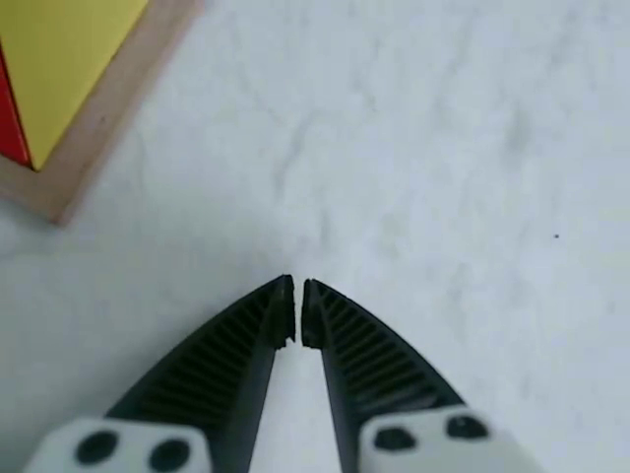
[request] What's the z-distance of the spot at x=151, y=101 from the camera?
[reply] 14.6 centimetres
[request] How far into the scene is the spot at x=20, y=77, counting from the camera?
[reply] 13.0 centimetres
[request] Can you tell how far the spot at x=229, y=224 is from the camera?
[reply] 14.9 centimetres
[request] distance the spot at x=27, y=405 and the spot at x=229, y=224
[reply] 8.2 centimetres
